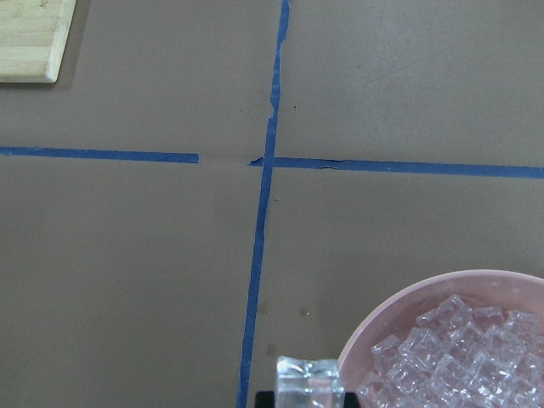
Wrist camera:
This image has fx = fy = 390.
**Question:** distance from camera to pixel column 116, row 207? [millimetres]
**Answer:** Depth: 405 millimetres.

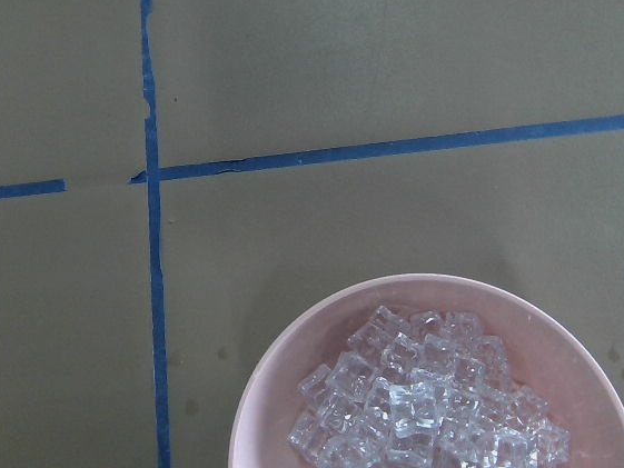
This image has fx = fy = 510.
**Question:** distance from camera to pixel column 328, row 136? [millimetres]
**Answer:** Depth: 382 millimetres.

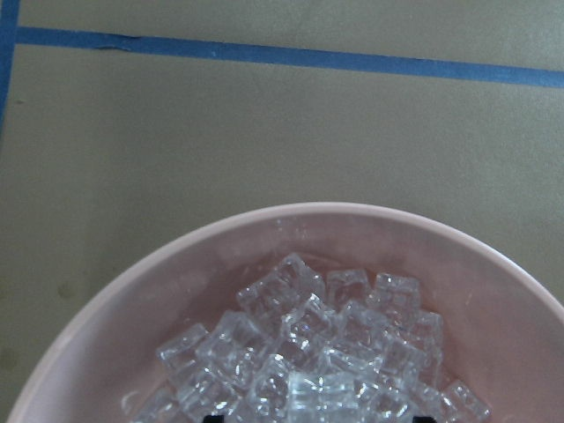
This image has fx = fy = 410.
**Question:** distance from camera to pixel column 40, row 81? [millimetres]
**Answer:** Depth: 223 millimetres.

